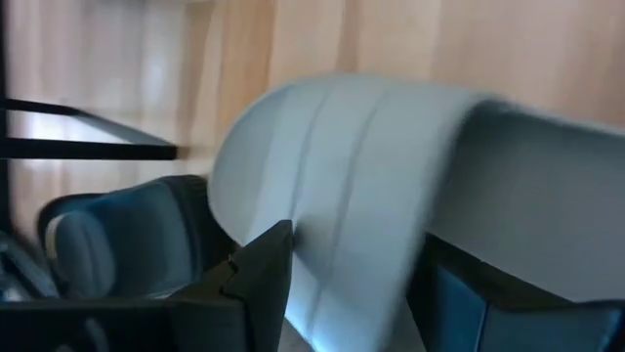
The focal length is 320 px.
What's the z-distance of the pale grey-white slide at 391,197 from the camera in m? Roughly is fine. 0.09 metres
Where along the depth axis is the point at 230,261, counting from the camera in m? Roughly is fine. 0.07 metres
Does the point at 515,112 appear deeper in the image than the point at 201,287? Yes
Give the depth of the point at 219,138 relative to the camera. Measure in m. Roughly is fine. 0.21 metres
Could you work out the distance between the pale grey-white slide at 391,197 and the point at 219,138 in m? Roughly is fine. 0.15 metres
Say the depth of the point at 471,251. Measure in m. Roughly is fine. 0.12 metres
